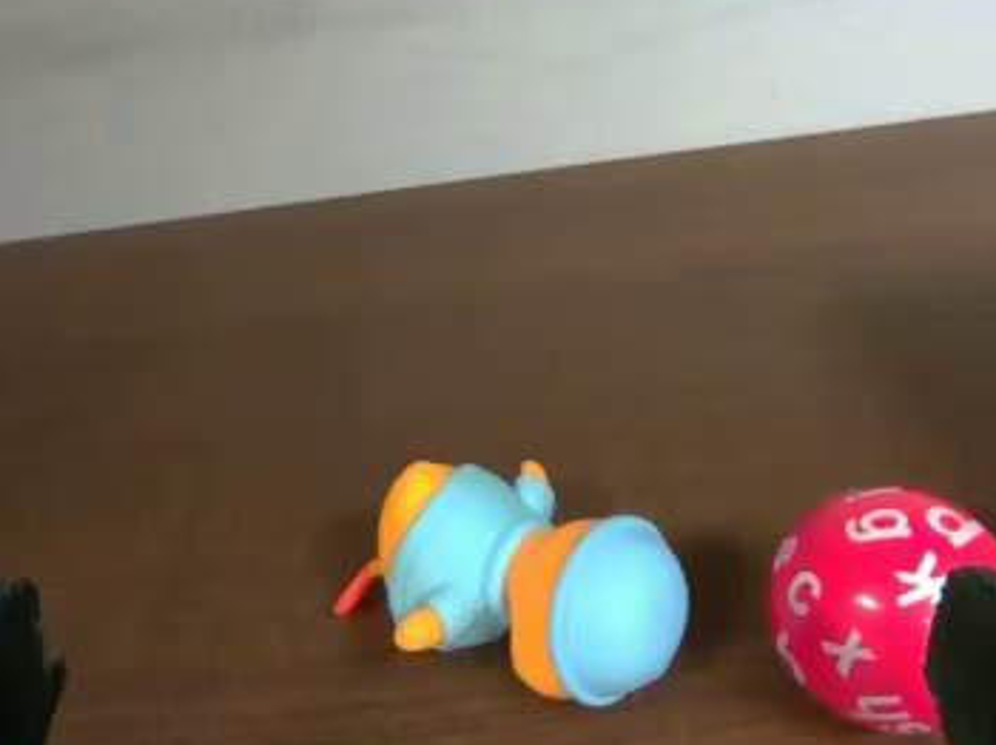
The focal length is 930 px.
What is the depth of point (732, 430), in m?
0.37
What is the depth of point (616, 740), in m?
0.26
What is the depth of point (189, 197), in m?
0.64
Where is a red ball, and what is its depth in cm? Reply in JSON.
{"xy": [875, 550], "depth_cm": 23.3}
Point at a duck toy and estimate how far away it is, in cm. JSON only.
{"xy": [576, 587], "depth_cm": 25.5}
